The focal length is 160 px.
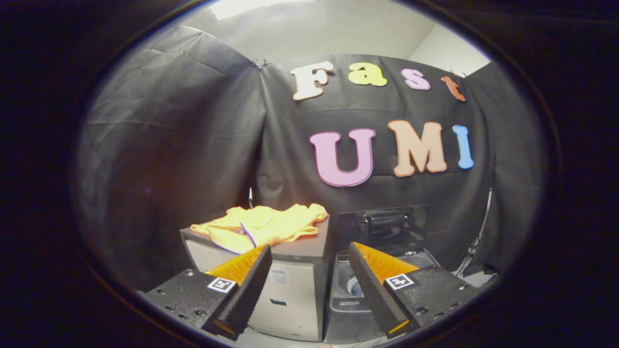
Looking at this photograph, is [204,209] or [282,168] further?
[282,168]

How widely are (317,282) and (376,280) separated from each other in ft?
0.806

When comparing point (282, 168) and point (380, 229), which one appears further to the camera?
point (282, 168)

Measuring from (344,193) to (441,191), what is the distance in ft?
1.761

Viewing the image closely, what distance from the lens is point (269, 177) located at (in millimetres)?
786

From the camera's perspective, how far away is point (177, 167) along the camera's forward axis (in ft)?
1.305

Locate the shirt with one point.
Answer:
(263,225)

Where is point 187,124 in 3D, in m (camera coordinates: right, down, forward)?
(-0.475, -0.244, 0.421)

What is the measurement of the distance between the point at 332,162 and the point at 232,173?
0.458 meters

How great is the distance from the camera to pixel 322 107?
724mm

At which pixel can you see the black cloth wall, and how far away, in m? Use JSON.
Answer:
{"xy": [193, 145], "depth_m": 0.456}

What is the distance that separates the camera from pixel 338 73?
0.695 m

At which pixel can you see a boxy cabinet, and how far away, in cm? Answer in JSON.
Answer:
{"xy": [290, 294], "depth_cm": 26.8}

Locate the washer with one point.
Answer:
(348, 290)

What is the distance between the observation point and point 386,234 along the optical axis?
496mm

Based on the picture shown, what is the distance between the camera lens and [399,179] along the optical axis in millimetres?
665

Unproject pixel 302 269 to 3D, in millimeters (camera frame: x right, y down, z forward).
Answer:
(-21, 192, 254)

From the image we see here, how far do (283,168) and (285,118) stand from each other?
1.024 feet

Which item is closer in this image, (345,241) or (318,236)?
(318,236)

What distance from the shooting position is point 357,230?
1.678ft

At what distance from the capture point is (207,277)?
0.200 feet
